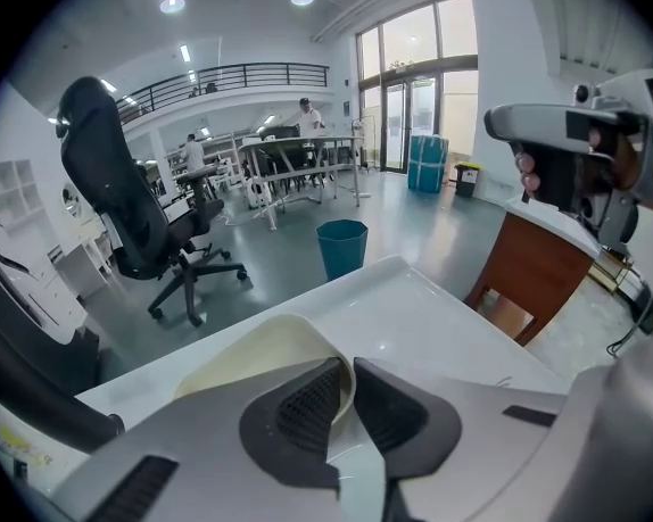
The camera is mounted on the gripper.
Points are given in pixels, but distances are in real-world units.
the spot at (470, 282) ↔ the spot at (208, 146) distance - 8.17 m
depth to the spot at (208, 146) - 5.21 m
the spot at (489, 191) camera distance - 1.95 m
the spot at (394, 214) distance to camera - 1.67 m
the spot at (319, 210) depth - 1.94 m
